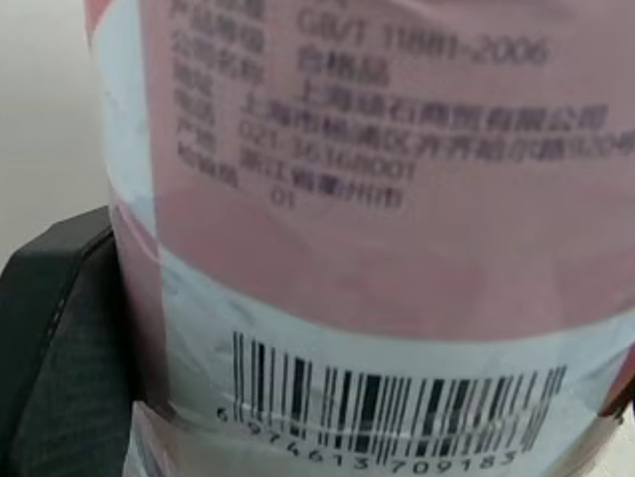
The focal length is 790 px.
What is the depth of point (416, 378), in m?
0.06
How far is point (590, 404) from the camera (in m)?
0.07
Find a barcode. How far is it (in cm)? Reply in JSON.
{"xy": [342, 410], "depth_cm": 6.4}
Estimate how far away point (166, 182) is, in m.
0.06
